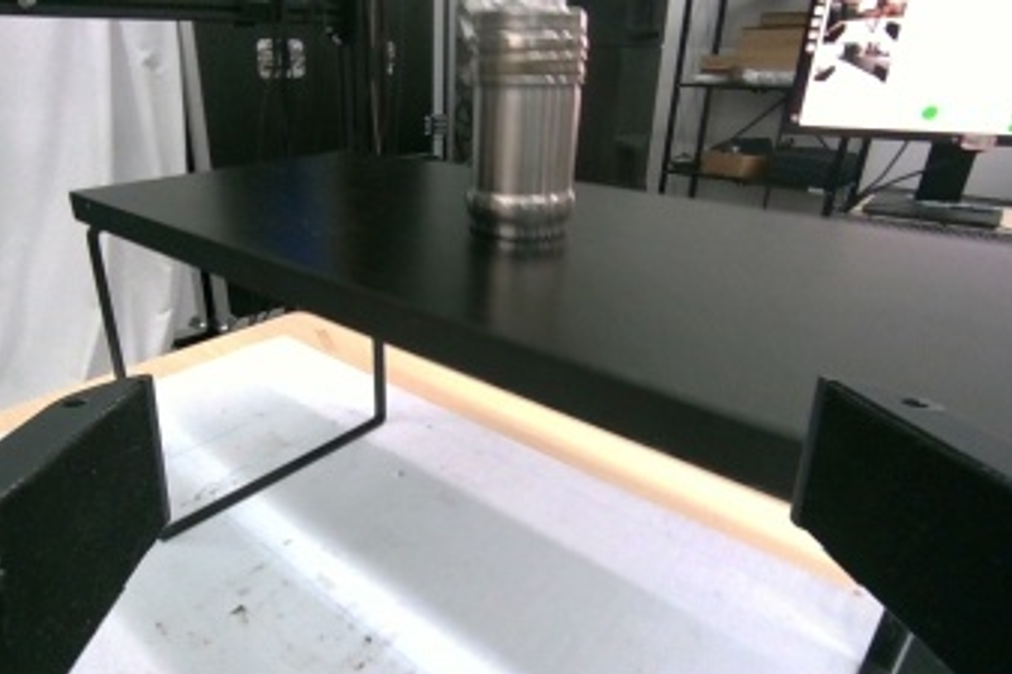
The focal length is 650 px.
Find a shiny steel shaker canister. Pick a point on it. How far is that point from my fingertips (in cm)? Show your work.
Where the fingertips would meet: at (470, 395), depth ≈ 11.2 cm
Shiny steel shaker canister: at (528, 40), depth ≈ 21.9 cm
Ahead = object depth − fingertip depth = 21.9 − 11.2 = 10.7 cm
Right of the fingertips ≈ 2.8 cm
Down from the fingertips ≈ -11.4 cm
Distance = √(ahead² + right² + down²) = √(10.7² + 2.8² + (-11.4)²) = 15.9 cm
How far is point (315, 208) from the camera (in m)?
0.299
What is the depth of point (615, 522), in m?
0.427
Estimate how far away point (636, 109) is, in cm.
228.1
